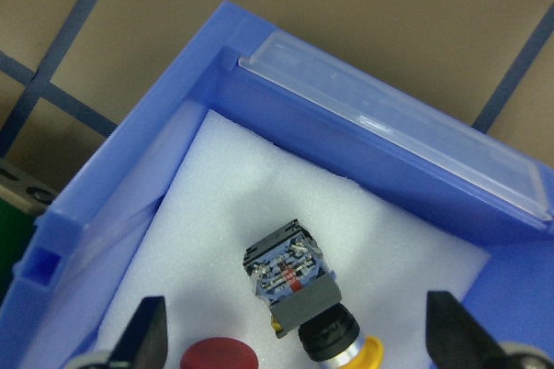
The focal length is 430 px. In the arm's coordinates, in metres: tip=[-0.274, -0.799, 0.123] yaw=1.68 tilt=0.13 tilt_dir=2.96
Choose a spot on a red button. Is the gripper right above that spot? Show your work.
Red button: at (220, 352)
Where the gripper would land: (280, 259)
Offset right in the image: about -0.034 m
Offset up in the image: about -0.052 m
Image right, in the arm's axes = (cos(yaw), sin(yaw)) = (cos(1.68), sin(1.68)) = (-0.109, 0.994)
Image up, in the arm's axes = (-sin(yaw), cos(yaw)) = (-0.994, -0.109)
Move = offset right * image right + offset up * image up = -0.034 * (-0.109, 0.994) + (-0.052) * (-0.994, -0.109) = (0.055, -0.028) m
Goal = tip + move = (-0.274, -0.799) + (0.055, -0.028) = (-0.219, -0.827) m
Distance to move = sqrt(0.055^2 + (-0.028)^2) = 0.062 m
Lined up (within 0.02 m)? 0.062 >= 0.02, so no
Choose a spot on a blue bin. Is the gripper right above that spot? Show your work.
Blue bin: at (243, 68)
Where the gripper would land: (280, 259)
Offset right in the image: about -0.017 m
Offset up in the image: about 0.095 m
Image right, in the arm's axes = (cos(yaw), sin(yaw)) = (cos(1.68), sin(1.68)) = (-0.109, 0.994)
Image up, in the arm's axes = (-sin(yaw), cos(yaw)) = (-0.994, -0.109)
Move = offset right * image right + offset up * image up = -0.017 * (-0.109, 0.994) + 0.095 * (-0.994, -0.109) = (-0.093, -0.027) m
Goal = tip + move = (-0.274, -0.799) + (-0.093, -0.027) = (-0.367, -0.826) m
Distance to move = sqrt((-0.093)^2 + (-0.027)^2) = 0.097 m
Lined up (within 0.02 m)? 0.097 >= 0.02, so no
